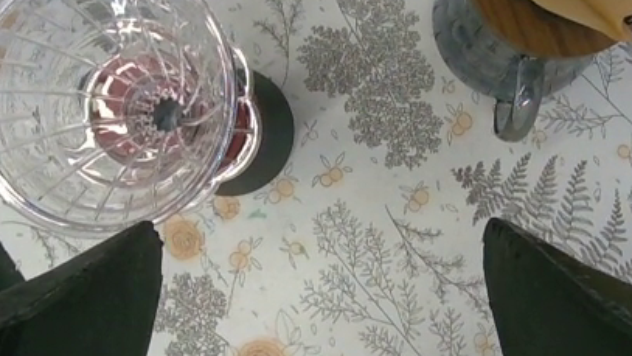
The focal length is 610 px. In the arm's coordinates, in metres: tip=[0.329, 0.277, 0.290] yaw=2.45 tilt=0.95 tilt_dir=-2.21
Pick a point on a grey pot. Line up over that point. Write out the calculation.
Grey pot: at (482, 27)
Where the gripper would land: (356, 216)
Offset right in the picture ≈ 0.075 m
Offset up in the picture ≈ 0.108 m
Picture right, in the arm's axes = (cos(yaw), sin(yaw)) = (cos(2.45), sin(2.45)) = (-0.770, 0.638)
Picture up, in the arm's axes = (-sin(yaw), cos(yaw)) = (-0.638, -0.770)
Move = offset right × picture right + offset up × picture up = 0.075 × (-0.770, 0.638) + 0.108 × (-0.638, -0.770) = (-0.127, -0.035) m
Target = tip + move = (0.329, 0.277) + (-0.127, -0.035) = (0.202, 0.242) m
Length of the move = √((-0.127)² + (-0.035)²) = 0.132 m
Lined up before the move (within 0.02 m)? 0.132 ≥ 0.02, so no
